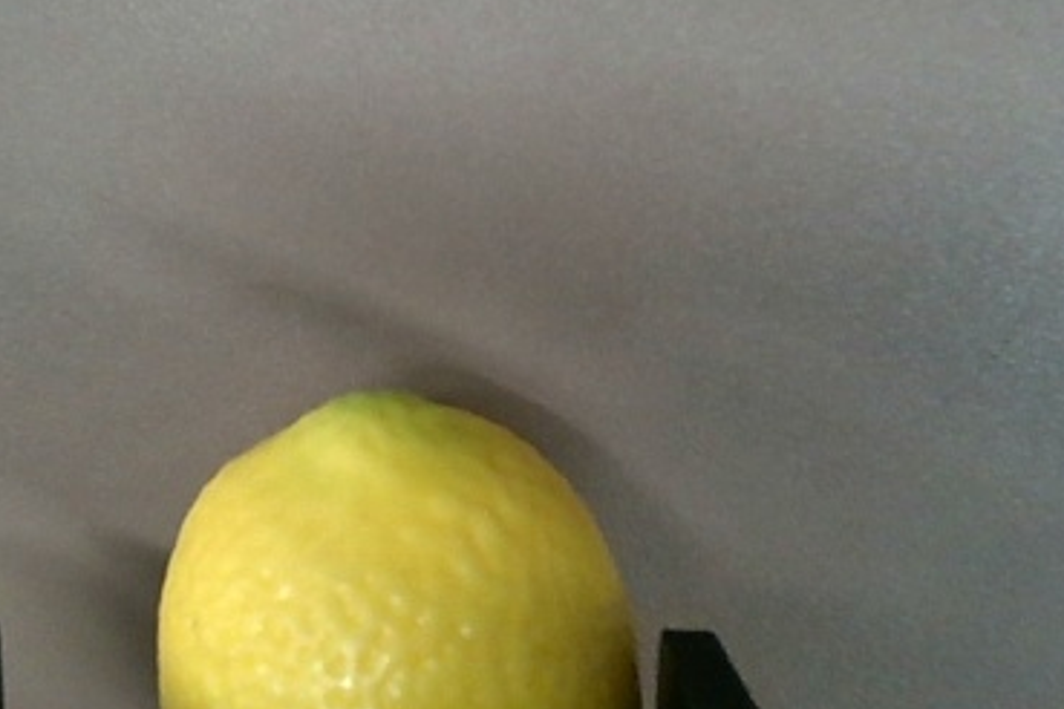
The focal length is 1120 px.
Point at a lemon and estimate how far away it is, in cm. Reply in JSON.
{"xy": [402, 701], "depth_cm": 12.1}
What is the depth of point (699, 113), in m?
0.16
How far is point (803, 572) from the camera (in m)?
0.17
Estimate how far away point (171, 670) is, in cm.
13.8
